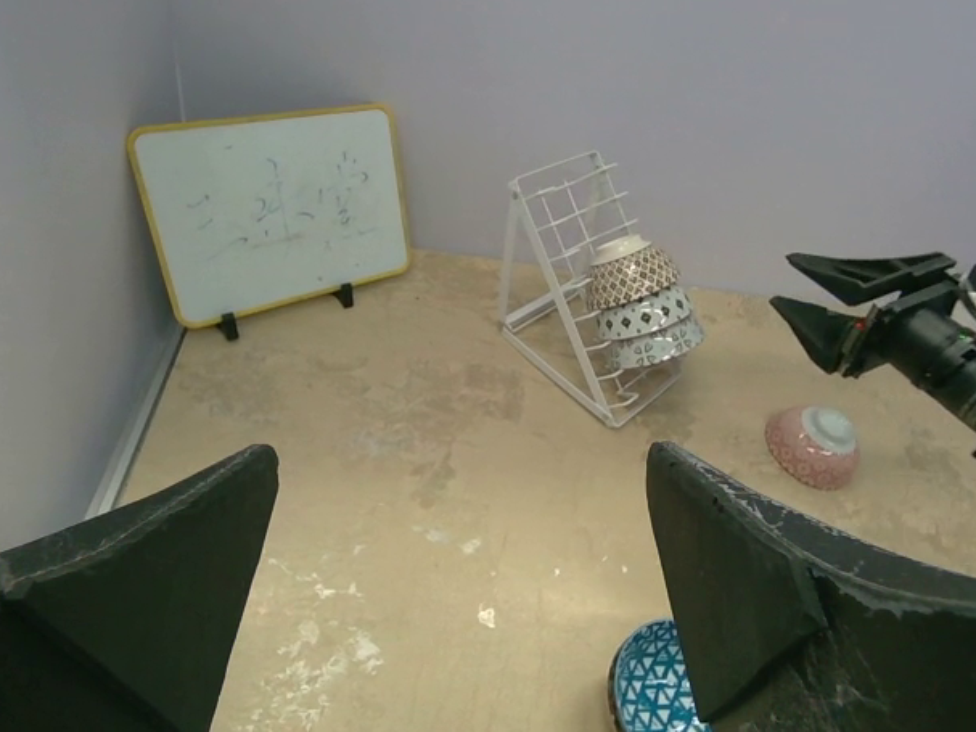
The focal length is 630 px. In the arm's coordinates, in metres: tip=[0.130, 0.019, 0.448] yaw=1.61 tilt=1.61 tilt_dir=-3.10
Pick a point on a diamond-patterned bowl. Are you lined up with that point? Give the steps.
Diamond-patterned bowl: pixel (650, 687)
Spot straight below the gripper: below the picture
Error right in the picture ≈ 0.214 m
Error up in the picture ≈ 0.066 m
Picture right, in the arm's axes = (cos(yaw), sin(yaw)) = (cos(1.61), sin(1.61)) = (-0.039, 0.999)
Picture up, in the arm's axes = (-sin(yaw), cos(yaw)) = (-0.999, -0.039)
Move = error right × picture right + error up × picture up = 0.214 × (-0.039, 0.999) + 0.066 × (-0.999, -0.039) = (-0.074, 0.211) m
Target = tip + move = (0.130, 0.019) + (-0.074, 0.211) = (0.056, 0.230) m
Distance to move = √((-0.074)² + 0.211²) = 0.224 m
Lined up (within 0.02 m)? 0.224 ≥ 0.02, so no
